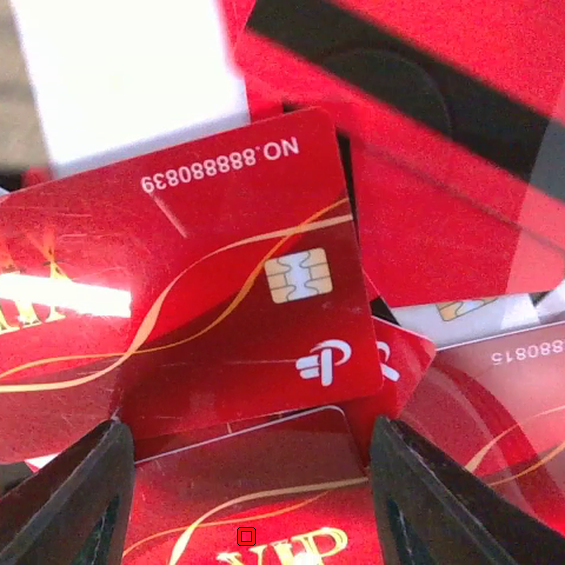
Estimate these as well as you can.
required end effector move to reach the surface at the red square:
0.0 inches left, then 0.8 inches down, then 0.2 inches back.
